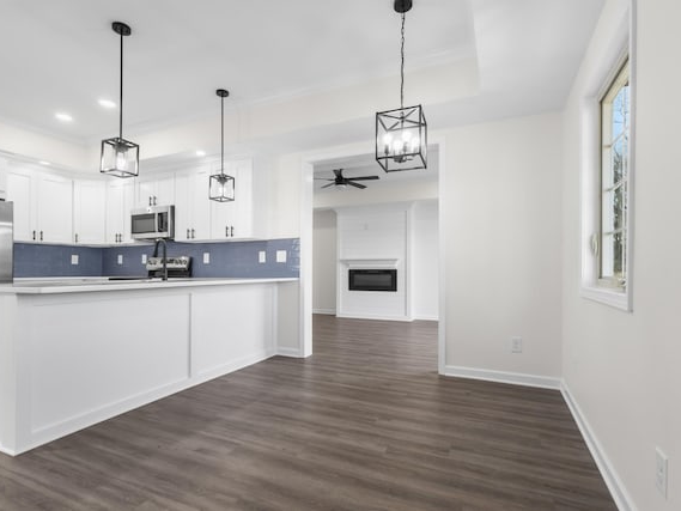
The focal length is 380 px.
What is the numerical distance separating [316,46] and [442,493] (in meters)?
3.00

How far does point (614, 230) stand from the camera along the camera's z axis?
7.55ft

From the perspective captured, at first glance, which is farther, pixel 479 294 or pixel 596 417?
pixel 479 294

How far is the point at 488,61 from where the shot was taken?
2532mm

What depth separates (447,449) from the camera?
2.10 m

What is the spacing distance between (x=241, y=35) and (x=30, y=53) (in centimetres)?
171

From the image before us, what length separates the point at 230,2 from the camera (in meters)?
2.43

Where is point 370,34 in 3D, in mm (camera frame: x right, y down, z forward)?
(215, -1613, 2783)

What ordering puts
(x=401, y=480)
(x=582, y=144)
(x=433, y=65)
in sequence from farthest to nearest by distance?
(x=433, y=65)
(x=582, y=144)
(x=401, y=480)

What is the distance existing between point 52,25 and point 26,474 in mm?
2833

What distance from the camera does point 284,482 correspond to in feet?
5.78

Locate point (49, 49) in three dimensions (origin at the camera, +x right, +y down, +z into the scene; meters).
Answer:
(-2.25, -1.59, 2.88)

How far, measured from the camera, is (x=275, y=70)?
328 cm

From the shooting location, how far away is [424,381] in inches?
132

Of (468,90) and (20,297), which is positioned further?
(468,90)

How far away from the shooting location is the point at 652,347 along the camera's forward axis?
4.54ft

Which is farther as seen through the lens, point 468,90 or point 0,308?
point 468,90

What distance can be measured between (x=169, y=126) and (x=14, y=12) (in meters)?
1.93

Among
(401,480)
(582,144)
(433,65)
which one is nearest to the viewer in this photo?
(401,480)

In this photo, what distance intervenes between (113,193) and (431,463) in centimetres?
524

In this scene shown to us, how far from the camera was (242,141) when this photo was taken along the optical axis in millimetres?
3977

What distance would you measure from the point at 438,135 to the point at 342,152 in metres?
1.00

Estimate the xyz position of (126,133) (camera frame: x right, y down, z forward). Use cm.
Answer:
(-261, -149, 457)
